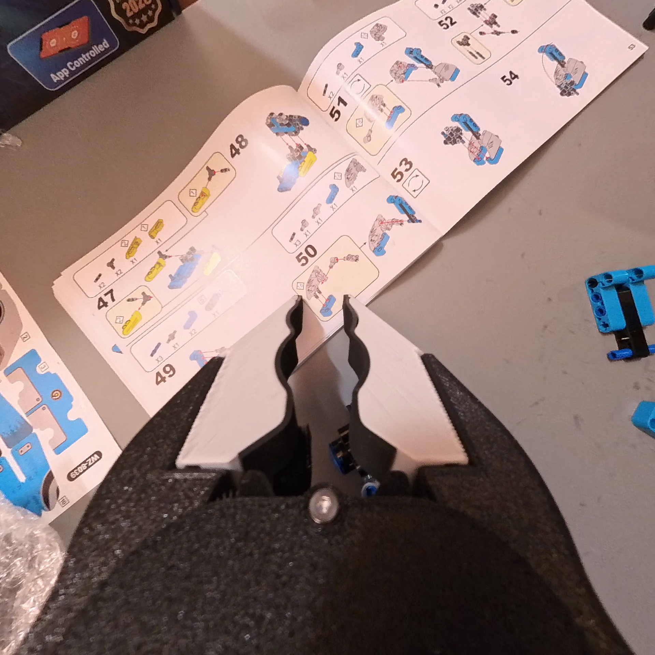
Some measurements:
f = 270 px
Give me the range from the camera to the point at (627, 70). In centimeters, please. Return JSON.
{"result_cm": 17.2}
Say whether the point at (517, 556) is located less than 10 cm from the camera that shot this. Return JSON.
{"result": true}
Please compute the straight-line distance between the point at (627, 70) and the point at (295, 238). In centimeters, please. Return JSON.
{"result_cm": 23.4}
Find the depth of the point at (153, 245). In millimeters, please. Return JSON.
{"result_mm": 159}
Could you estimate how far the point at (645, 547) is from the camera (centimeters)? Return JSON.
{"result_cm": 13.9}
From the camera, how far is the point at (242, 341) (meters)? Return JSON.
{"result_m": 0.101}
